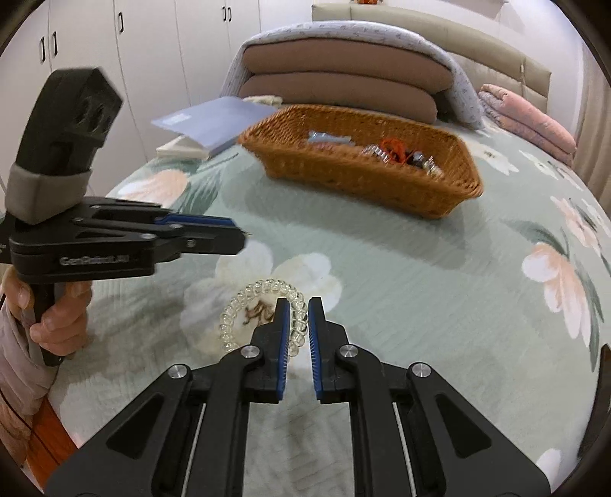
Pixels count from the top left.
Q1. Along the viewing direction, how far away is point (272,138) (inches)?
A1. 12.6

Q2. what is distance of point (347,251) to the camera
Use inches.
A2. 8.4

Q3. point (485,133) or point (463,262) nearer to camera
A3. point (463,262)

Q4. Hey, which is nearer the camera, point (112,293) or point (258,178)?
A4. point (112,293)

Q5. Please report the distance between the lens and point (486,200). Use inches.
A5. 10.7

